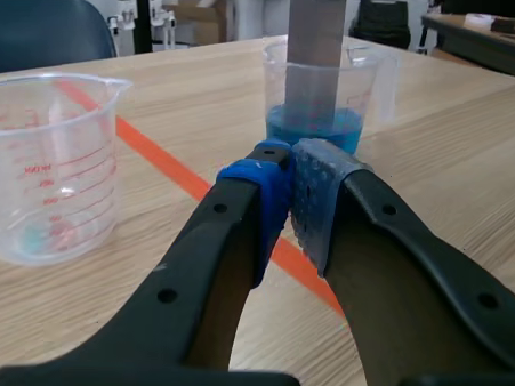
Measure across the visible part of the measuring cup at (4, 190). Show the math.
True span ≈ 10.4 cm
Opposite edges: (4, 80), (4, 259)
Span in pixels = 259 − 80 = 179 px
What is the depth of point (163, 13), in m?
2.051
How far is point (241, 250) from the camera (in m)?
0.093
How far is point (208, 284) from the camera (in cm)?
7.3
